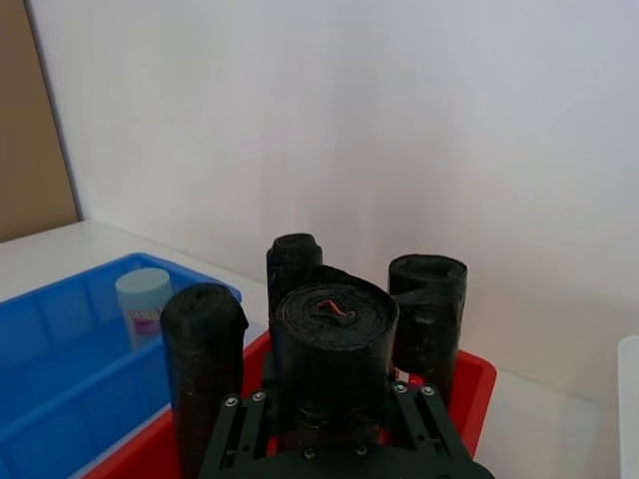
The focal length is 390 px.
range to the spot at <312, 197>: 45.6 centimetres
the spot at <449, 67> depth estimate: 32.9 centimetres
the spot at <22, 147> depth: 66.5 centimetres
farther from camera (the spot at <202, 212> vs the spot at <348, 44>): the spot at <202, 212>
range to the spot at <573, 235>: 31.9 centimetres
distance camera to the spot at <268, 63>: 42.8 centimetres
